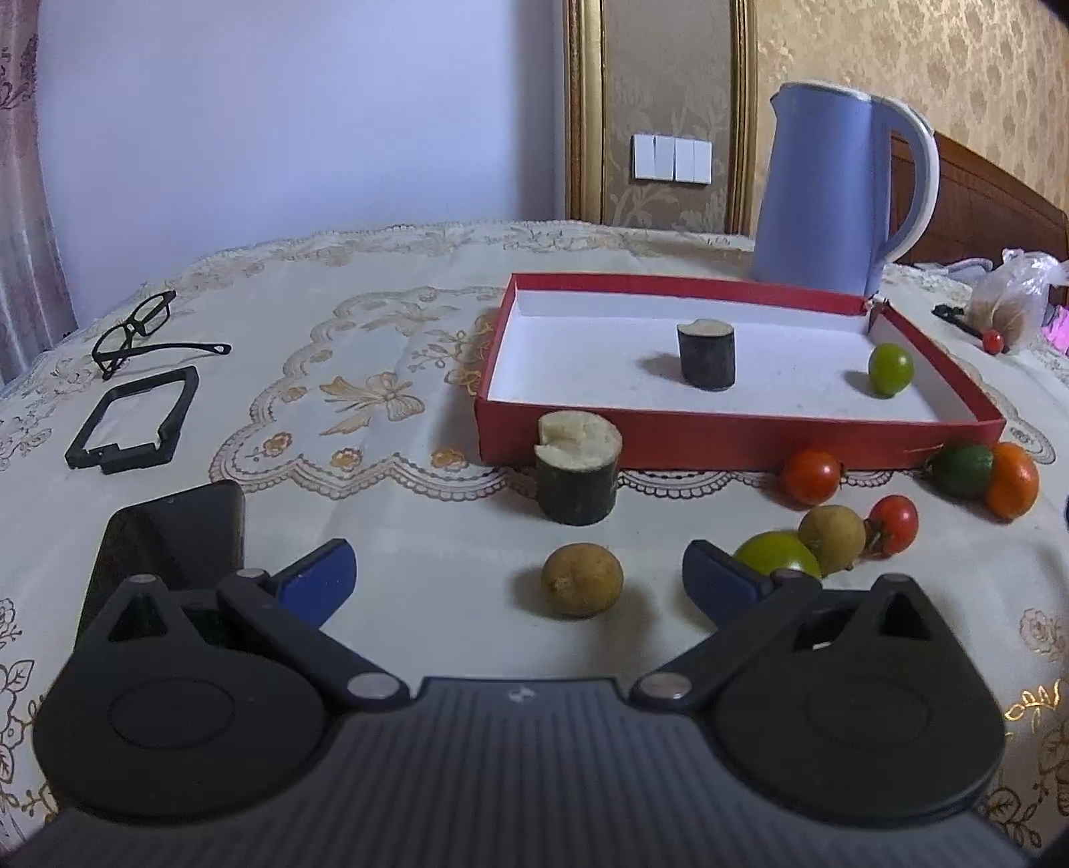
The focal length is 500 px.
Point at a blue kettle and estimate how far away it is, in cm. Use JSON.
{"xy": [834, 194], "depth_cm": 36.6}
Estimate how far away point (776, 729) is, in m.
0.05
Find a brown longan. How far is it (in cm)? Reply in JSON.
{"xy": [581, 579], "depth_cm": 14.9}
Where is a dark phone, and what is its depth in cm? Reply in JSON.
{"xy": [174, 541], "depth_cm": 16.9}
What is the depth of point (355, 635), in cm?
14.9
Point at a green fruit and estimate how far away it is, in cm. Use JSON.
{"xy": [778, 554], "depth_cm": 13.9}
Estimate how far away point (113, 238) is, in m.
0.79
